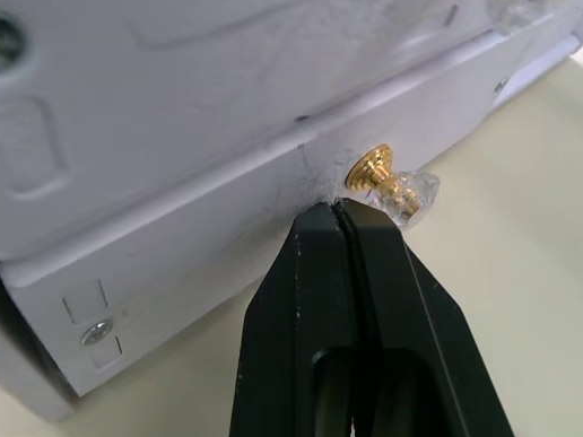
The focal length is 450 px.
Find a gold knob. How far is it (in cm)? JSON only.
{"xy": [372, 169], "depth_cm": 9.7}
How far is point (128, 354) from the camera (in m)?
0.088
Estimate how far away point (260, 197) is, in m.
0.077
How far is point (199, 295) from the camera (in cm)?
9.0
